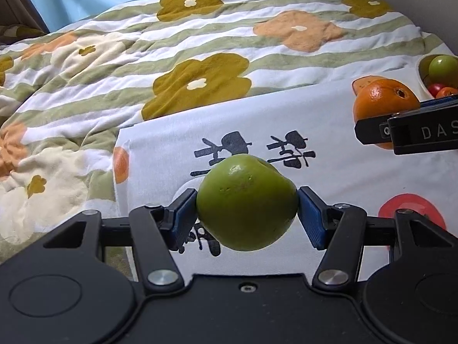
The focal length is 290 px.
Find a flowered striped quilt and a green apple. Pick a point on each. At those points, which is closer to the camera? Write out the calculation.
Flowered striped quilt: pixel (35, 114), depth ≈ 66.4 cm
Green apple: pixel (247, 203), depth ≈ 12.4 cm
Depths: 12.4 < 66.4
Closer: green apple
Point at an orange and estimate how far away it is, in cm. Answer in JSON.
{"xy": [385, 96], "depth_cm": 19.0}
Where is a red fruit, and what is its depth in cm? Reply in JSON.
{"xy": [434, 88], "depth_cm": 34.4}
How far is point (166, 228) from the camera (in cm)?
10.1
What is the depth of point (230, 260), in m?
0.23
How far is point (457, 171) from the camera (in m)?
0.27
